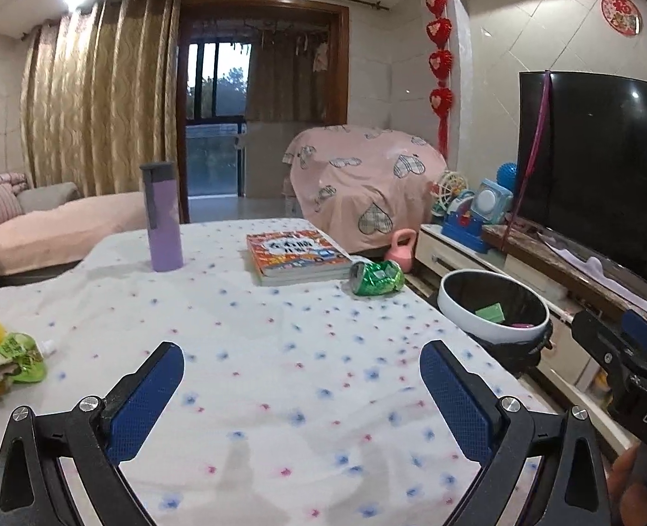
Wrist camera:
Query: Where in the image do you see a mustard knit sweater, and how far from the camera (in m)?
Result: This image doesn't seem to have a mustard knit sweater in it.
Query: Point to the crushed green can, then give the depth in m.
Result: (376, 277), 0.452 m
